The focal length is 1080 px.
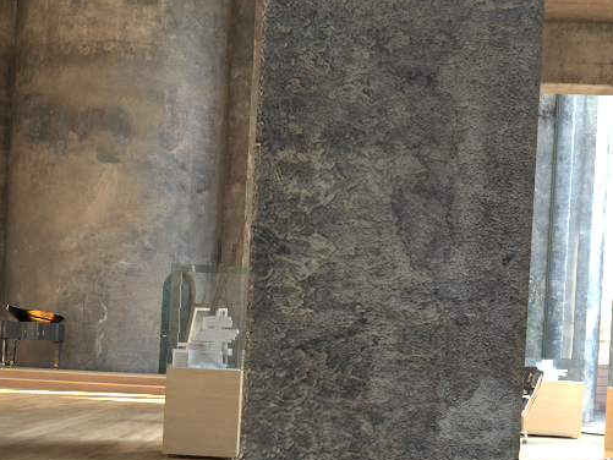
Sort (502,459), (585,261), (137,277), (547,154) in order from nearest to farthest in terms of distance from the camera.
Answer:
1. (502,459)
2. (547,154)
3. (137,277)
4. (585,261)

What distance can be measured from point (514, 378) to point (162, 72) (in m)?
22.5

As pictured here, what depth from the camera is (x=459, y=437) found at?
1.70 m

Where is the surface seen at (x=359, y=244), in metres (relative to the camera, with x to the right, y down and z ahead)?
(0.08, 0.02, 1.74)

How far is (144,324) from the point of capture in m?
22.9

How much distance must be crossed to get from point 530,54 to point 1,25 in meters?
24.6

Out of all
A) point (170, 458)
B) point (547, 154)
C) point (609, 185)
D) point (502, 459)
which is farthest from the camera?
point (609, 185)

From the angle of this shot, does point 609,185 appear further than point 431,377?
Yes

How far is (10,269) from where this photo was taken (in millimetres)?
23964

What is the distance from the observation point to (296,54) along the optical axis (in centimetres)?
177

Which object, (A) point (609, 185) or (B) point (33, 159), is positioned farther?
(A) point (609, 185)

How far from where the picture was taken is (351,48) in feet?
5.82

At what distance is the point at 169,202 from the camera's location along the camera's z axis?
77.0ft

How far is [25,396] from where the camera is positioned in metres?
16.6

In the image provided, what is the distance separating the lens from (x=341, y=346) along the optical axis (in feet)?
5.64

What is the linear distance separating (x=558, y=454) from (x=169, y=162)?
46.7 feet

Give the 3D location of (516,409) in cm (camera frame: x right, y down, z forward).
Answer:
(33, 28, 171)

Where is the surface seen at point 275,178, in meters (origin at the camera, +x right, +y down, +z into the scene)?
(-0.05, -0.08, 1.75)

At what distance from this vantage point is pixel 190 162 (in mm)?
23880

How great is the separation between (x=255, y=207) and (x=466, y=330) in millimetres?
391

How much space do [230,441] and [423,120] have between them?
22.6 feet

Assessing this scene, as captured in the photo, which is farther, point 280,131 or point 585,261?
point 585,261

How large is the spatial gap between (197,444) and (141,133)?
15.7 meters
